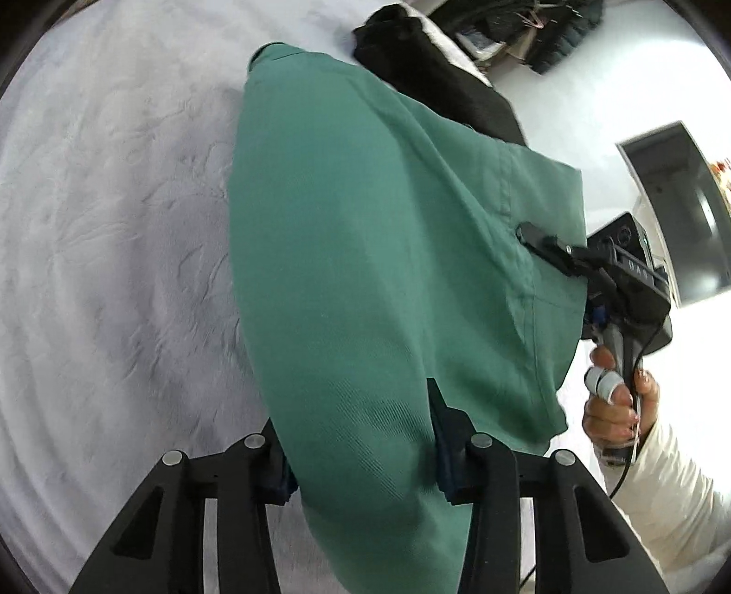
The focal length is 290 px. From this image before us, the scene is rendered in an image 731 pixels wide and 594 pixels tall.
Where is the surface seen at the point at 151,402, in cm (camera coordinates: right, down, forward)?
(-13.5, 6.4, 13.5)

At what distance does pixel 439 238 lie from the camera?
179mm

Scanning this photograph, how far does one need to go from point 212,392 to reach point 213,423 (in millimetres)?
21

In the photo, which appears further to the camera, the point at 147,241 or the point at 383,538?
the point at 147,241

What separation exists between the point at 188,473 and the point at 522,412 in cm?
20.4

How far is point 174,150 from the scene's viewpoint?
0.577 feet

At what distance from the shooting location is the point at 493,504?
4.9 centimetres

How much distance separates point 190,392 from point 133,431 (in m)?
0.050

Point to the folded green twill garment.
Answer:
(366, 255)

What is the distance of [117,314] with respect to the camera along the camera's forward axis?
134 mm

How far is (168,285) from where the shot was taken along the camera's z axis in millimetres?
158

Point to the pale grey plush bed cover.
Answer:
[111,228]

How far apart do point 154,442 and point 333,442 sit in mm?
140

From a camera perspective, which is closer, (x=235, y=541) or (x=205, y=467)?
(x=235, y=541)

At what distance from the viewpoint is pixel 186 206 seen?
0.173m

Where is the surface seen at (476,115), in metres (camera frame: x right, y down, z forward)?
(0.206, -0.344, 0.434)

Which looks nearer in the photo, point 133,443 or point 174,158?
point 133,443

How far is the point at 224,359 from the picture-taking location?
168 millimetres

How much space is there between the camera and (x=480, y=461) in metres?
0.067

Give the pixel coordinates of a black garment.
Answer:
(440, 84)
